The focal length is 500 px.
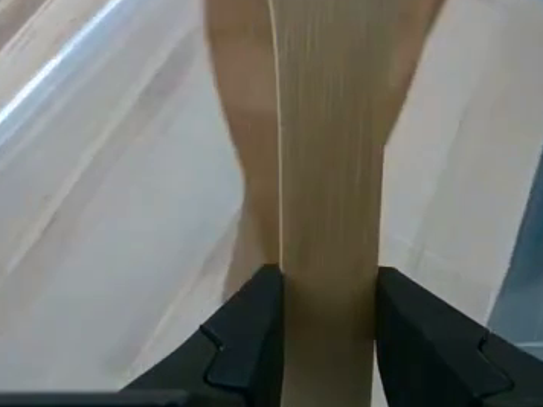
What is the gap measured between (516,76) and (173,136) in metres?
0.24

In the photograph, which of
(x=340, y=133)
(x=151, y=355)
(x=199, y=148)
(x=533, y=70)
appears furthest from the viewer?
(x=533, y=70)

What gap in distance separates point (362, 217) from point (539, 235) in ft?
0.84

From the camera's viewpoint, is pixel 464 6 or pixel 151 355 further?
pixel 464 6

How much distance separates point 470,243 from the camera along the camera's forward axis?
294mm

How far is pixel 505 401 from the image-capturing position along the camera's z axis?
5.1cm

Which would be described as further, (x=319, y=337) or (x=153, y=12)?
(x=153, y=12)

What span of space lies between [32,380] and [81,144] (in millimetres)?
129

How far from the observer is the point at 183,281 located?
26.7cm

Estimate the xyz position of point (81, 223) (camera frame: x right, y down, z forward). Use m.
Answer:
(-0.104, 0.011, 0.272)

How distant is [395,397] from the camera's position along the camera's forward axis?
3.18 inches

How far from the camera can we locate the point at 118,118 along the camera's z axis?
0.29m

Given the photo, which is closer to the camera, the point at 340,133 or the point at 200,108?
the point at 340,133

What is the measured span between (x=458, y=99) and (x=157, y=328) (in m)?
0.24

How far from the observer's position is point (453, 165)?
311 millimetres

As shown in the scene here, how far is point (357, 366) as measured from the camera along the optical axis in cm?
10.0

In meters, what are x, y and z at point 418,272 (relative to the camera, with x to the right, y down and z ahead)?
(0.085, 0.039, 0.283)

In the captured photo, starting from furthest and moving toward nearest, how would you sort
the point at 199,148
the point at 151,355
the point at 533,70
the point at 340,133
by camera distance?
the point at 533,70 → the point at 199,148 → the point at 151,355 → the point at 340,133

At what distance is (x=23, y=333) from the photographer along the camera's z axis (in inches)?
9.84

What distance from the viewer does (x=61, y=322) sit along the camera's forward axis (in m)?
0.25

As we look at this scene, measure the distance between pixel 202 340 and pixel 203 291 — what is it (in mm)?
200

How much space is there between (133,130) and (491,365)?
0.867ft

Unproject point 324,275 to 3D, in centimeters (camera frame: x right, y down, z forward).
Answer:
(1.0, 1.4, 9.6)
